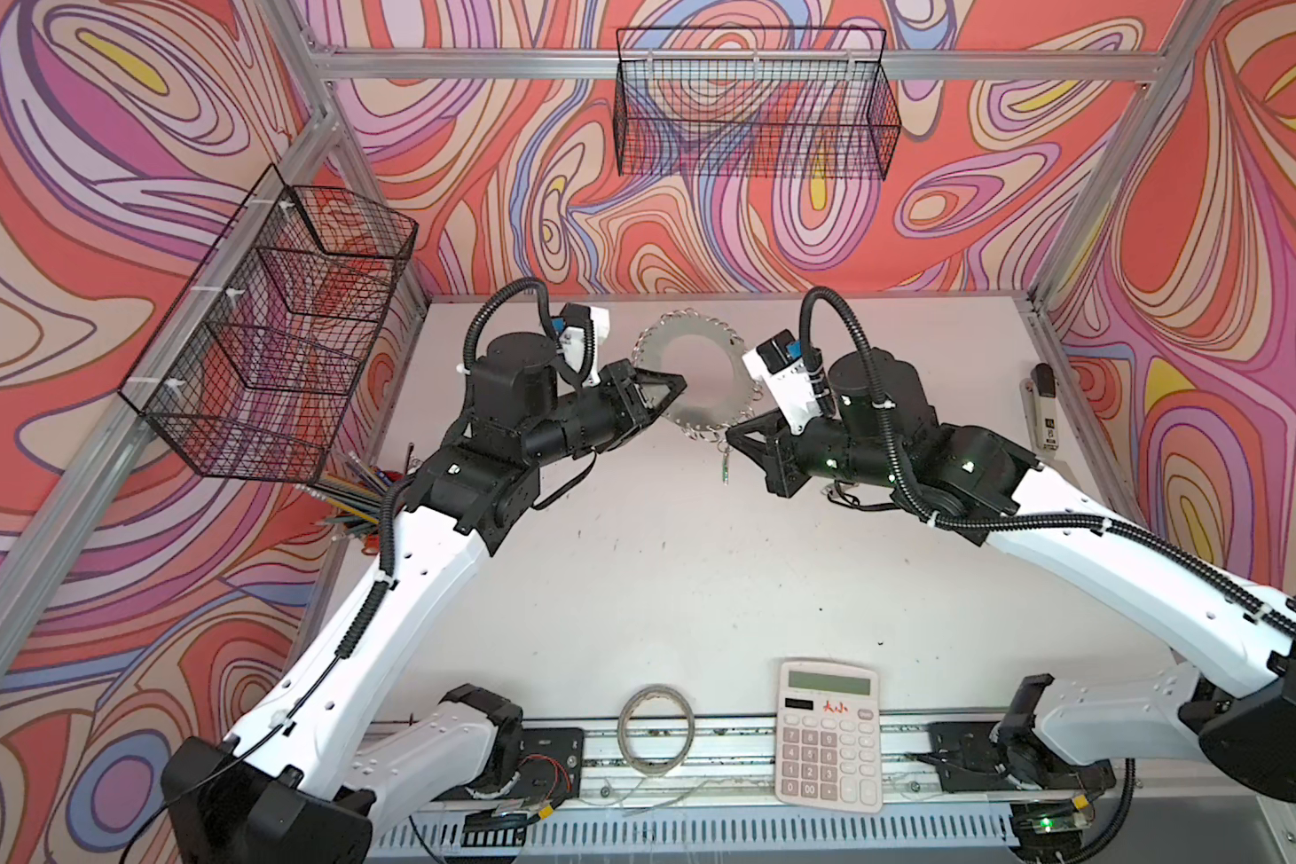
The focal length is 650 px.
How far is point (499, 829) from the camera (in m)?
0.73
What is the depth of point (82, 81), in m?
0.59
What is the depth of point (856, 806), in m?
0.71
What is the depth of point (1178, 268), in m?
0.92
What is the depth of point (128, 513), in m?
0.64
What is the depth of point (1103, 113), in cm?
101.1
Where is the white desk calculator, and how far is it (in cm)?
(828, 750), 74.0 cm
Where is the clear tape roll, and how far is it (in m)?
(638, 765), 0.730 m
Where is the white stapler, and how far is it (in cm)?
(1044, 409), 103.8 cm
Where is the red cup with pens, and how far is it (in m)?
(364, 496), 0.852 m
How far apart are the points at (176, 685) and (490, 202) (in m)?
0.77
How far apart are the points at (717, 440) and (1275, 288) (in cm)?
68.1
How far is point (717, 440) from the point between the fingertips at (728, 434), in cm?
1.4
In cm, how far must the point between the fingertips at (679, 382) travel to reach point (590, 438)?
13.0
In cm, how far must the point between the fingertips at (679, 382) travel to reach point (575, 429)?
14.5
